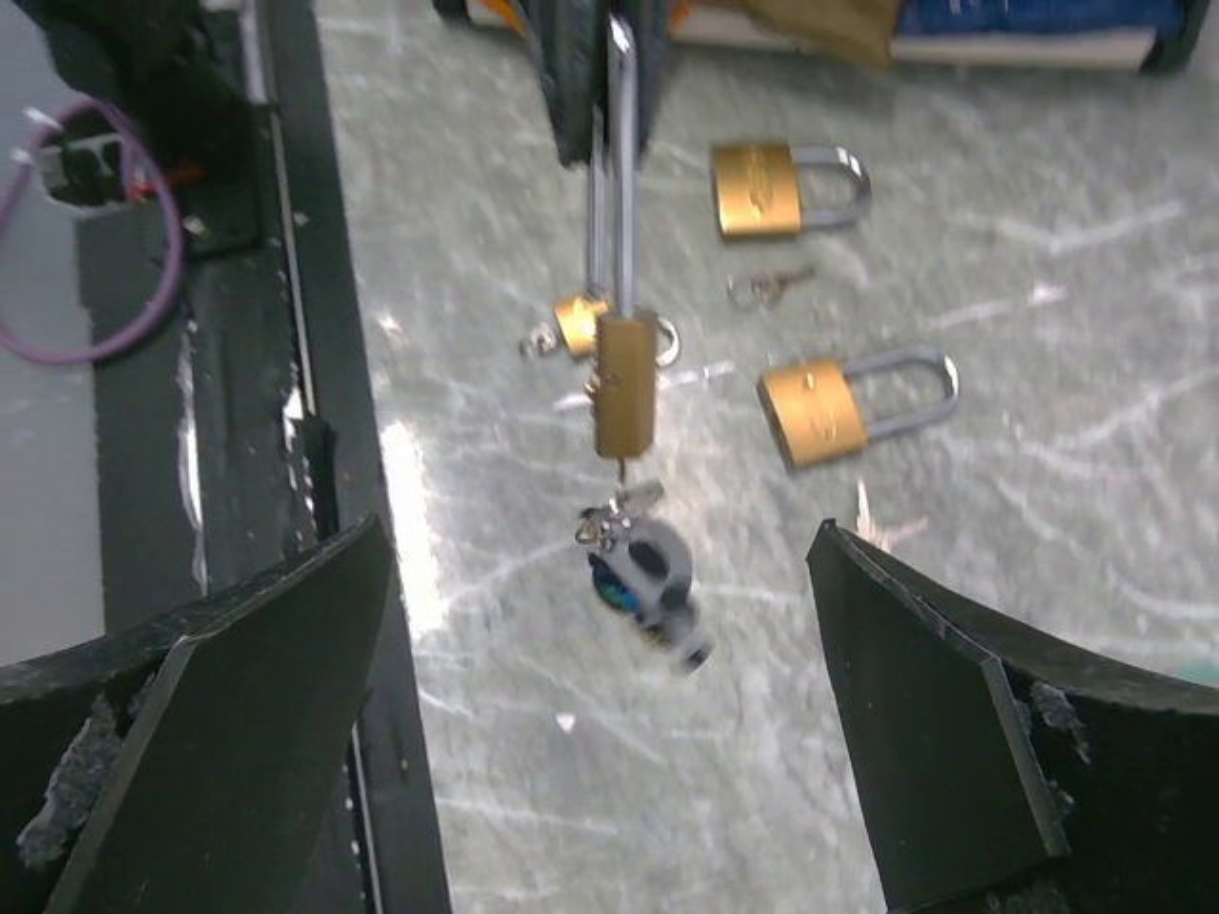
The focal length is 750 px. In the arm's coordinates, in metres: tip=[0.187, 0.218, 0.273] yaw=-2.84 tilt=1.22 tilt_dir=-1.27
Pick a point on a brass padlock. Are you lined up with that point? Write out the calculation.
Brass padlock: at (623, 381)
Going straight down, the gripper lands at: (615, 658)
Gap right in the picture ≈ 0.005 m
Gap up in the picture ≈ 0.026 m
Picture right, in the arm's axes = (cos(yaw), sin(yaw)) = (cos(-2.84), sin(-2.84)) = (-0.955, -0.297)
Picture up, in the arm's axes = (-sin(yaw), cos(yaw)) = (0.297, -0.955)
Move = gap right × picture right + gap up × picture up = 0.005 × (-0.955, -0.297) + 0.026 × (0.297, -0.955) = (0.003, -0.026) m
Target = tip + move = (0.187, 0.218) + (0.003, -0.026) = (0.190, 0.192) m
Distance to move = √(0.003² + (-0.026)²) = 0.026 m
Lined up (within 0.02 m)? 0.026 ≥ 0.02, so no
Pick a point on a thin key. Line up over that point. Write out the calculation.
Thin key: at (764, 290)
Going straight down, the gripper lands at: (615, 658)
Gap right in the picture ≈ 0.090 m
Gap up in the picture ≈ 0.221 m
Picture right, in the arm's axes = (cos(yaw), sin(yaw)) = (cos(-2.84), sin(-2.84)) = (-0.955, -0.297)
Picture up, in the arm's axes = (-sin(yaw), cos(yaw)) = (0.297, -0.955)
Move = gap right × picture right + gap up × picture up = 0.090 × (-0.955, -0.297) + 0.221 × (0.297, -0.955) = (-0.020, -0.238) m
Target = tip + move = (0.187, 0.218) + (-0.020, -0.238) = (0.167, -0.020) m
Distance to move = √((-0.020)² + (-0.238)²) = 0.239 m
Lined up before the move (within 0.02 m)? 0.239 ≥ 0.02, so no
